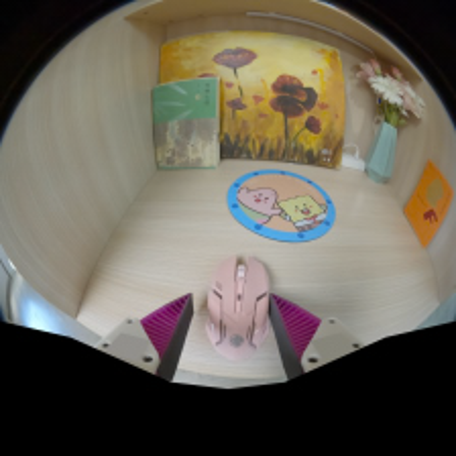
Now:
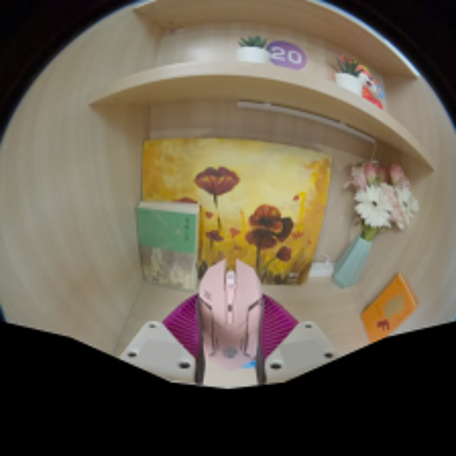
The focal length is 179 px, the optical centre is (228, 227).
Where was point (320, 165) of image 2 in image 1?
[330, 53]
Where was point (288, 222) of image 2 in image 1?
[311, 92]
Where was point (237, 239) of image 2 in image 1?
[261, 106]
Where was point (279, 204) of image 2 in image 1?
[300, 75]
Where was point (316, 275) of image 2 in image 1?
[349, 166]
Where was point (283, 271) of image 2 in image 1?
[315, 146]
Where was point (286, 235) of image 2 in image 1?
[311, 104]
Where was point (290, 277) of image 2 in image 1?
[323, 155]
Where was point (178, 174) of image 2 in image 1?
[196, 57]
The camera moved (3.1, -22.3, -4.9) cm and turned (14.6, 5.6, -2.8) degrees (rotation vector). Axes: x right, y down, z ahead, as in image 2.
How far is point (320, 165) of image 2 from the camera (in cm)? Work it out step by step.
Match in image 1: (330, 53)
Lens distortion: too large to triangulate
Estimated depth ≈ 38.7 cm
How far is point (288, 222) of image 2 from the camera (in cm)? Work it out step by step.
Match in image 1: (311, 92)
Lens distortion: too large to triangulate
Estimated depth ≈ 44.6 cm
